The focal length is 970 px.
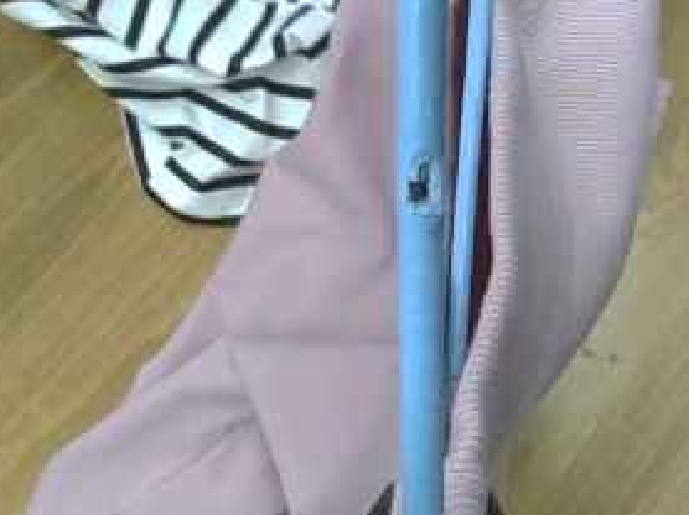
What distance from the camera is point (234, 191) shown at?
1.497ft

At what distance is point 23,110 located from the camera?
49.6 cm

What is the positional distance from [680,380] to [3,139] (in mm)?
333

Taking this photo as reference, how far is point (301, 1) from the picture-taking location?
0.45 metres

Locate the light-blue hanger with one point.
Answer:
(422, 152)

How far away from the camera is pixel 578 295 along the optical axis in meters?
0.17

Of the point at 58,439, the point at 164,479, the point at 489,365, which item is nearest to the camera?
the point at 489,365

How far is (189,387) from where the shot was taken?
40.0 cm

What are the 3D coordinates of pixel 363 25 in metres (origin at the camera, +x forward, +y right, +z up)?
(0.409, 0.009, 0.092)

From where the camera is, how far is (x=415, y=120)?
10.0cm

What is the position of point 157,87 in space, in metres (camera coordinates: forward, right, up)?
(0.463, -0.082, 0.074)

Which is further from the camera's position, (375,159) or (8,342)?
(8,342)

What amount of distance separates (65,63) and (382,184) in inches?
7.10

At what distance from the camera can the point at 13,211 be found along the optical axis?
18.76 inches

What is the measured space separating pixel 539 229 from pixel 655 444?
282 mm

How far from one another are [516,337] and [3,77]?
1.379ft

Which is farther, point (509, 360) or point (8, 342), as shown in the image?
point (8, 342)

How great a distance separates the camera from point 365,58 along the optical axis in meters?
0.41
